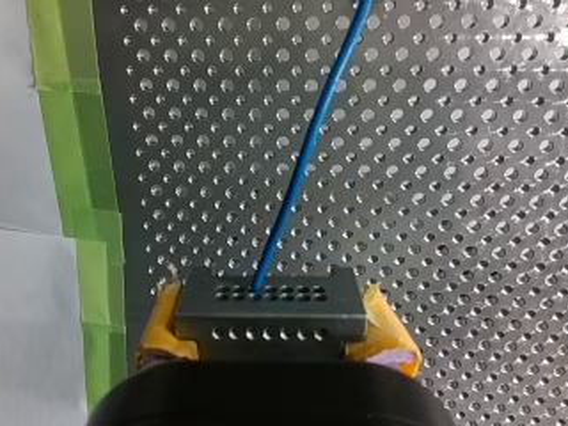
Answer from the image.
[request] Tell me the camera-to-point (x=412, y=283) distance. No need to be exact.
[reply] 16 inches
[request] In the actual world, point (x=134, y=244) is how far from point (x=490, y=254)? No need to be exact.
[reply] 11 inches
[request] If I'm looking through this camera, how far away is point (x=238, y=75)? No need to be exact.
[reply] 15 inches
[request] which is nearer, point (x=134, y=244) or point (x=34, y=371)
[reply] point (x=134, y=244)
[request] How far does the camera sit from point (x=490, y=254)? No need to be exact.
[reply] 16 inches
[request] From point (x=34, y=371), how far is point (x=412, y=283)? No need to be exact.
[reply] 14 inches
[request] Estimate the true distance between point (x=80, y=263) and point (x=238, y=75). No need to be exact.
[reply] 8 inches
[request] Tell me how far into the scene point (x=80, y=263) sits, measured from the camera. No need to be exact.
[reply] 18 inches
